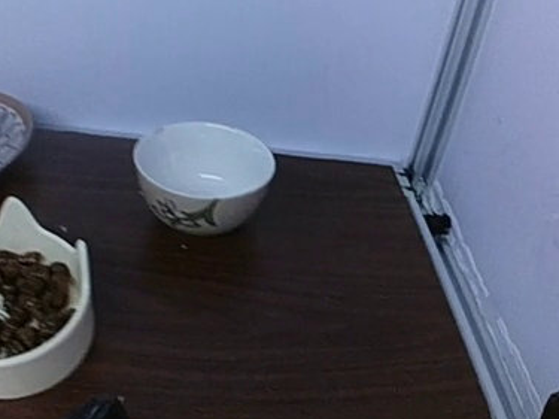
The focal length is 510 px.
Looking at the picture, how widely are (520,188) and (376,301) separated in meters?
0.164

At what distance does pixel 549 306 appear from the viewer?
13.96 inches

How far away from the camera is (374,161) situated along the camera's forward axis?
604mm

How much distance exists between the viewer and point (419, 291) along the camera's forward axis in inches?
16.42

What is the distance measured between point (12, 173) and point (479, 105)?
48.7cm

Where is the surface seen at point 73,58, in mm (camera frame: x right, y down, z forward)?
(-230, -160, 512)

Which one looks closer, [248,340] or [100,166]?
[248,340]

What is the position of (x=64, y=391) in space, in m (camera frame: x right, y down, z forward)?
(-0.138, 0.117, 0.291)

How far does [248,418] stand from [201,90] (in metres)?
0.362

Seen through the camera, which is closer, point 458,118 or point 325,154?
point 458,118

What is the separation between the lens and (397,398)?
0.327 metres

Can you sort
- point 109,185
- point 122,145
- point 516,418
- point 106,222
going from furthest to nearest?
point 122,145, point 109,185, point 106,222, point 516,418

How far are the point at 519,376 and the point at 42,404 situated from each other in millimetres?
345

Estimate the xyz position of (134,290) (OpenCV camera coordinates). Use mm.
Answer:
(-110, 62, 372)

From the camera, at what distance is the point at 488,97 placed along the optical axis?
1.582ft

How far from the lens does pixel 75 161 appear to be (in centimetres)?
49.1

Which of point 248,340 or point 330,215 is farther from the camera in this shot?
point 330,215

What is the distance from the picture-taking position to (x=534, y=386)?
0.355m

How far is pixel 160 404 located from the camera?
29.9 cm

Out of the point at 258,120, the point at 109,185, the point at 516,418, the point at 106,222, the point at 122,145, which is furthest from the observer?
the point at 258,120

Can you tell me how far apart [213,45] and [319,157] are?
0.181 m

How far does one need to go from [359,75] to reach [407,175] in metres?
0.145

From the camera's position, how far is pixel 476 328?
40.0 centimetres
